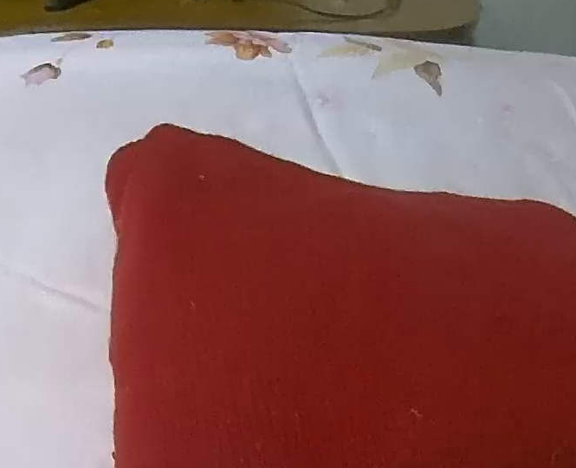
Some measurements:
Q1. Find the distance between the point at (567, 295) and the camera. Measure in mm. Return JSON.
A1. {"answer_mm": 233}

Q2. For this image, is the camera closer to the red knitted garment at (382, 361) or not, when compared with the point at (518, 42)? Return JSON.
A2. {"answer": true}

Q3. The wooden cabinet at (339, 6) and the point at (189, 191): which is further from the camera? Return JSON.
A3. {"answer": "wooden cabinet at (339, 6)"}

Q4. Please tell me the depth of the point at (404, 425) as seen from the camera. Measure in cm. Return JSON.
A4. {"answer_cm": 17.1}

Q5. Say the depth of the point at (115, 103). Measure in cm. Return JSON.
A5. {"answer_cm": 43.0}

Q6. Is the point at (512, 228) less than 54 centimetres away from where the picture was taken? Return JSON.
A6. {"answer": true}

